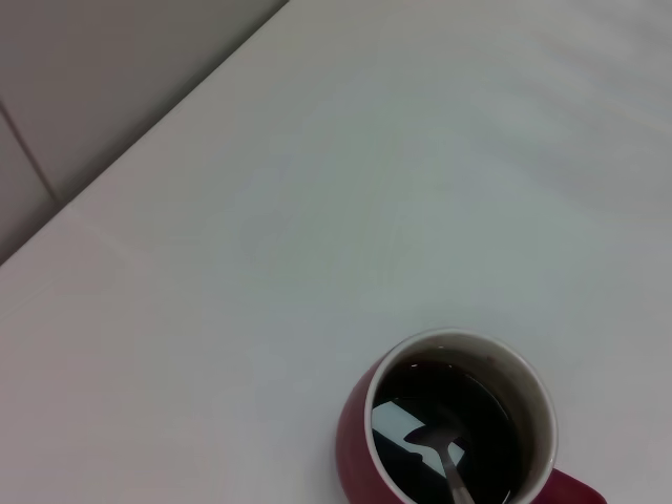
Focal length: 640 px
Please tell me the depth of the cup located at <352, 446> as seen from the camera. 27.2 cm
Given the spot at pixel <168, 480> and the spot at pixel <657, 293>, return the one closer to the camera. The spot at pixel <168, 480>
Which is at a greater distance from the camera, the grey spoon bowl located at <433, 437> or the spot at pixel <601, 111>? The spot at pixel <601, 111>
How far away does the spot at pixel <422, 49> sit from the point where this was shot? 47.1 cm
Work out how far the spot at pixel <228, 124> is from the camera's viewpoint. 43.0 cm
